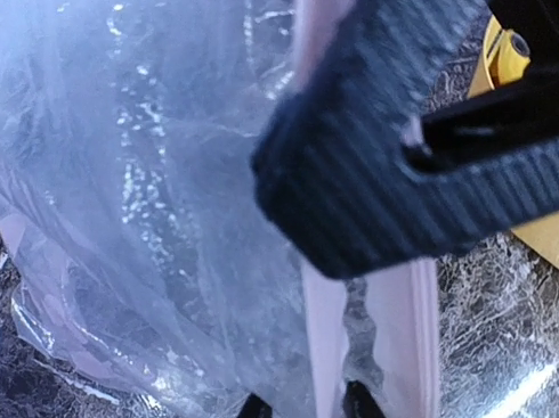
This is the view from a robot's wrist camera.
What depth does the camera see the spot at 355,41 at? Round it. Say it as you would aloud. Four centimetres
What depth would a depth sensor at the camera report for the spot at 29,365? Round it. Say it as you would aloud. Twenty-six centimetres
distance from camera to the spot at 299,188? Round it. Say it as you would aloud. Four centimetres
